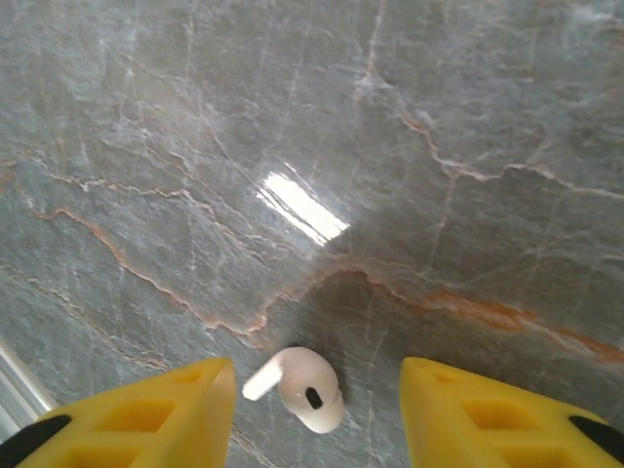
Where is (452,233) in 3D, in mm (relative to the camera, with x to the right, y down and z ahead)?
(29, 1, 80)

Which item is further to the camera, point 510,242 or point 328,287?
point 328,287

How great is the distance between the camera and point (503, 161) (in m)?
0.072

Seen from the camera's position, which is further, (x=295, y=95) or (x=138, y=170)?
(x=138, y=170)

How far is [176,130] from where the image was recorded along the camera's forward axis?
10.8cm

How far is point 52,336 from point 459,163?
0.190 meters

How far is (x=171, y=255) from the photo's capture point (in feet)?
0.401

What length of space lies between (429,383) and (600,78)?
6.2 centimetres

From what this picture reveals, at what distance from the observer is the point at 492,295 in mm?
79

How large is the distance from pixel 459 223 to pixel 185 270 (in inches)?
3.29

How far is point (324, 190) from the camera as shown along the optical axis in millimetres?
91

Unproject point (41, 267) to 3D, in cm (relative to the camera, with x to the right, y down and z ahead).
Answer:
(-11.8, 1.6, 16.3)

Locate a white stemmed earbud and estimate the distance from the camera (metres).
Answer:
(304, 389), 0.094 metres

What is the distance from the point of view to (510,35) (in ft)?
0.220

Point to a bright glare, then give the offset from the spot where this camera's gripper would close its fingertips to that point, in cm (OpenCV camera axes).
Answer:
(303, 207), offset (-0.3, -4.1, 0.2)

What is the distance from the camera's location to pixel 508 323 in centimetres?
7.9

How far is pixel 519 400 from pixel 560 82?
5.7 centimetres

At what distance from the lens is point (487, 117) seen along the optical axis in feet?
0.236

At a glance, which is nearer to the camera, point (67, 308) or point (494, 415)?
point (494, 415)
